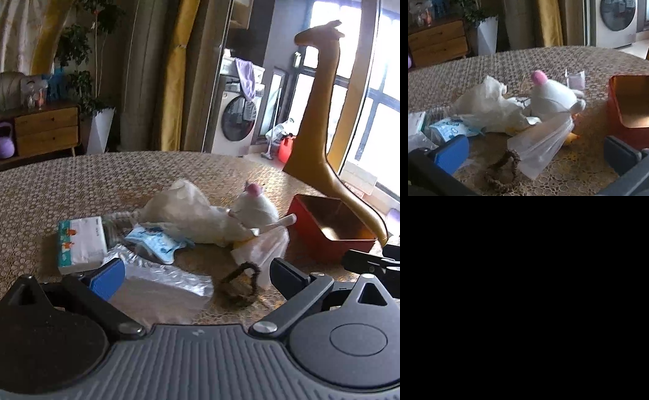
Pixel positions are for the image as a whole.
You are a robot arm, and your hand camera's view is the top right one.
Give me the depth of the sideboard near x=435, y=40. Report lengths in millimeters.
About 1630 millimeters.
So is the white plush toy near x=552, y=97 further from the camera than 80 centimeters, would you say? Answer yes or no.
No.
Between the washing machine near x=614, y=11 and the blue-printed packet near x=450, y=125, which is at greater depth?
The washing machine.
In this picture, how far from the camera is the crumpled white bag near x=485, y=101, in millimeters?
About 442 millimeters.
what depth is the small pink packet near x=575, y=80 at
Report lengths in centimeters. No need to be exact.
About 50 centimeters.
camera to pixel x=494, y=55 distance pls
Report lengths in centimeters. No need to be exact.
About 79 centimeters.
